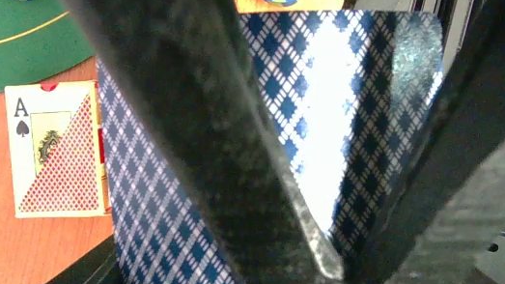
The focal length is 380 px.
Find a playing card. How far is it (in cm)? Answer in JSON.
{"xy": [54, 121], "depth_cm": 25.5}
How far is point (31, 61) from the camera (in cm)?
27.3
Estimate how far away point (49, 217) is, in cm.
27.9
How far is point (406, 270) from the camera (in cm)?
4.9
